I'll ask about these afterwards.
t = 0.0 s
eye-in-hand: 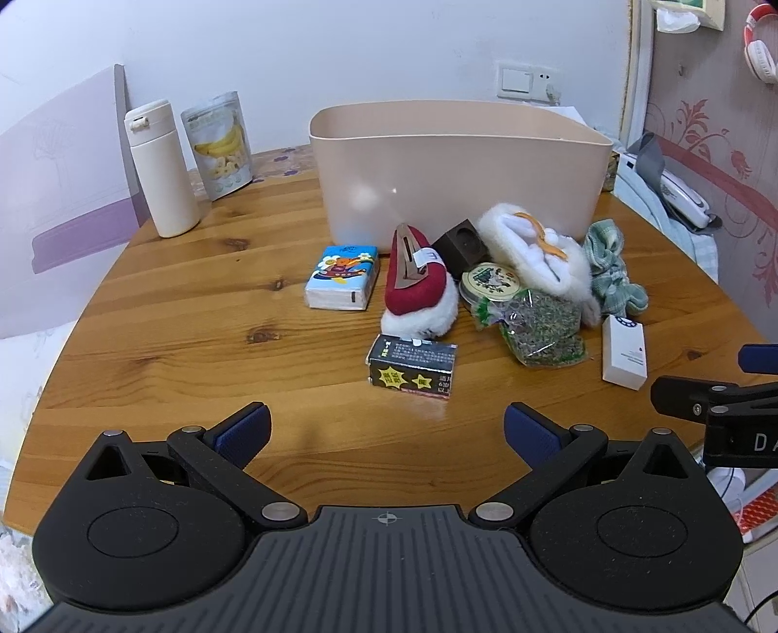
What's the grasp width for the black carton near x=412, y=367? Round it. Roughly 3 cm.
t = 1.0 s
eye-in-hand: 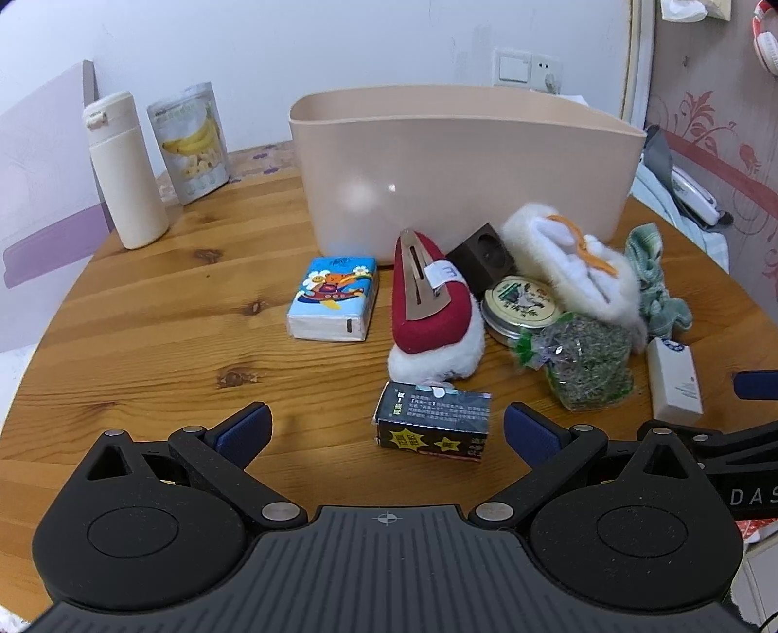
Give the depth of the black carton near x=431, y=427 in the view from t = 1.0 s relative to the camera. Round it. Roughly 15 cm.
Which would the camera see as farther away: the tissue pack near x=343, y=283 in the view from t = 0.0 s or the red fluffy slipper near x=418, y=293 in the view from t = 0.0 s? That's the tissue pack.
